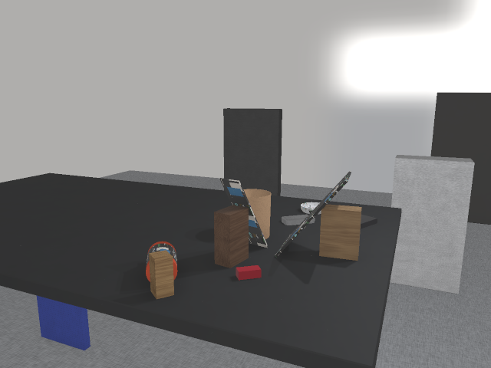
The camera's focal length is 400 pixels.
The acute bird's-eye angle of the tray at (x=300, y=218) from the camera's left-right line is 17°.
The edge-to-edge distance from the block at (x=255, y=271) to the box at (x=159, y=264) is 0.134 m.
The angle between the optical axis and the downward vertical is 78°.
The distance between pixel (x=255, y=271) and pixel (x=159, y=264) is 0.201 m.
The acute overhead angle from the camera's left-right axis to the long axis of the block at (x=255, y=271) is 15°.
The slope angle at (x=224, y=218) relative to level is 89°.
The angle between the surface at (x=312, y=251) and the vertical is 90°.
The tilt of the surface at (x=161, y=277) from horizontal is 90°.
